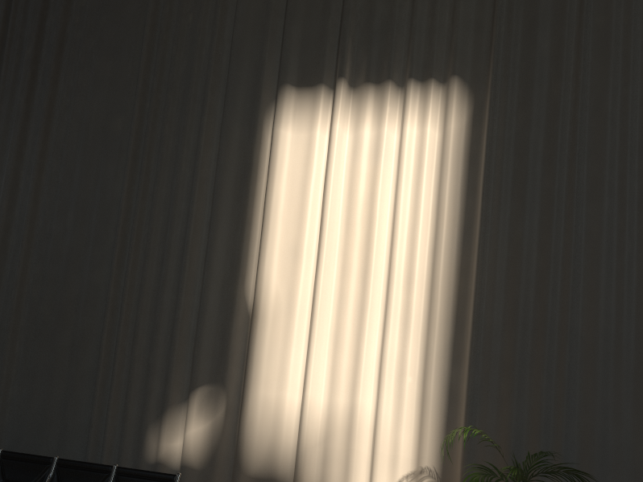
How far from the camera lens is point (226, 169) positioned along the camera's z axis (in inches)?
271

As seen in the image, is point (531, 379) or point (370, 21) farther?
point (370, 21)

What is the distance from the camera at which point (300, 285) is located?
636 cm

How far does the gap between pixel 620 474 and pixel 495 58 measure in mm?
3562

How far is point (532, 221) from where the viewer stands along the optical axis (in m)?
5.86

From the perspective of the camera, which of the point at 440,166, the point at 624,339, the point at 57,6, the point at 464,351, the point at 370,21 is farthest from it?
the point at 57,6

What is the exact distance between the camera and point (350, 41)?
6796mm

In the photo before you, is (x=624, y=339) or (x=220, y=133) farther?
(x=220, y=133)

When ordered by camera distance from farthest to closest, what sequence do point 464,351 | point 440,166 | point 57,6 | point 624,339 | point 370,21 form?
point 57,6, point 370,21, point 440,166, point 464,351, point 624,339

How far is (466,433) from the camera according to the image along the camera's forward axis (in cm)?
489

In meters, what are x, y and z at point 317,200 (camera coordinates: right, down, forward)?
(-0.03, -0.36, 6.57)

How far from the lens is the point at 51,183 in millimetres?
7567

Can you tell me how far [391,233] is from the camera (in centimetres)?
628

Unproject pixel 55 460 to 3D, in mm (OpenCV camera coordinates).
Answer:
(-2277, 1866, 5857)

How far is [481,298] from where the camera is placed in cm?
582

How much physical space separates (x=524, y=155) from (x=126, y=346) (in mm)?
4034

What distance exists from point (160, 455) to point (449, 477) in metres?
2.64

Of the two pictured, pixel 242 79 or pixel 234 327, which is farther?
pixel 242 79

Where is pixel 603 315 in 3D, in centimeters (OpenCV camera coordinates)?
(220, 57, 547)

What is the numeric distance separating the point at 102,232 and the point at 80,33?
227 centimetres

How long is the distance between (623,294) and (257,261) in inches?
125

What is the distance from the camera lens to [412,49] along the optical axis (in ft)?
21.6

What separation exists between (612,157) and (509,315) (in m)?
1.50
